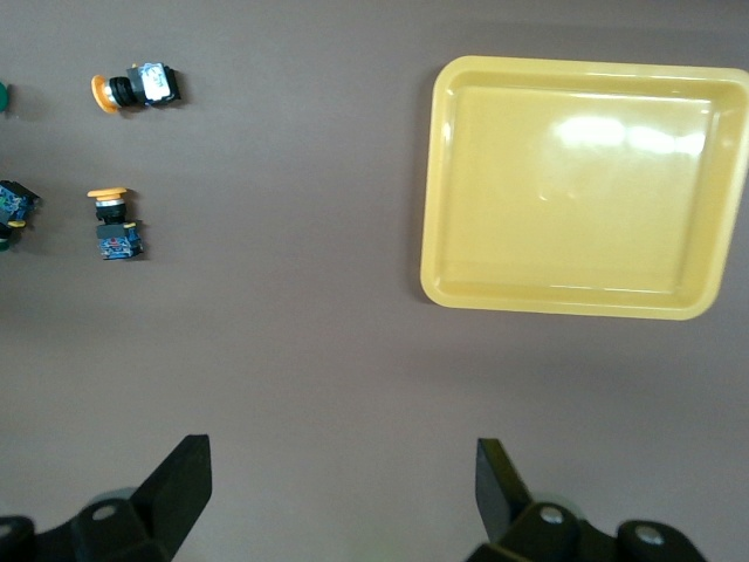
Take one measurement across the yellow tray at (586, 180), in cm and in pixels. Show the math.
Actual span ~ 26.5 cm
Opposite edges: (579, 312), (592, 62)
Span in pixels = sqrt((592 - 579)**2 + (312 - 62)**2) = 250 px
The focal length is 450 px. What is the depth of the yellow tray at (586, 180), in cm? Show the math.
Distance = focal length * actual span / span in pixels = 450 * 26.5 / 250 = 47.7 cm
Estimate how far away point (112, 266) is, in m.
0.54
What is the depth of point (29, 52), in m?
0.49
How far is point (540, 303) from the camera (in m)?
0.52
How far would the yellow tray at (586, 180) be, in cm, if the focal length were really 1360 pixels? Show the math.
Distance = focal length * actual span / span in pixels = 1360 * 26.5 / 250 = 144.2 cm
